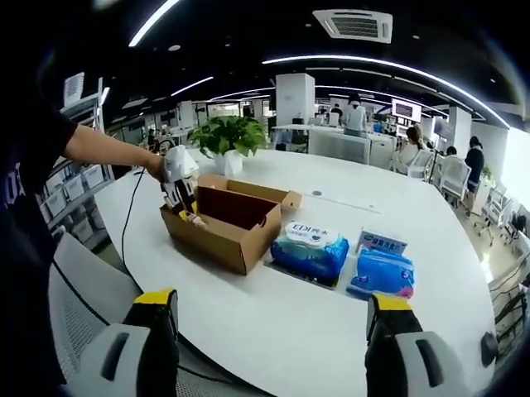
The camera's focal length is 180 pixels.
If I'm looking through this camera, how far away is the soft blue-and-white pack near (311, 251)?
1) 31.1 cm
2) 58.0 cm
1
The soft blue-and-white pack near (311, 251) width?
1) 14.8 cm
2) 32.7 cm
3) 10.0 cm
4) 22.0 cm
3
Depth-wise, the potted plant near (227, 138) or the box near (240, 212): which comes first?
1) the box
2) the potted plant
1
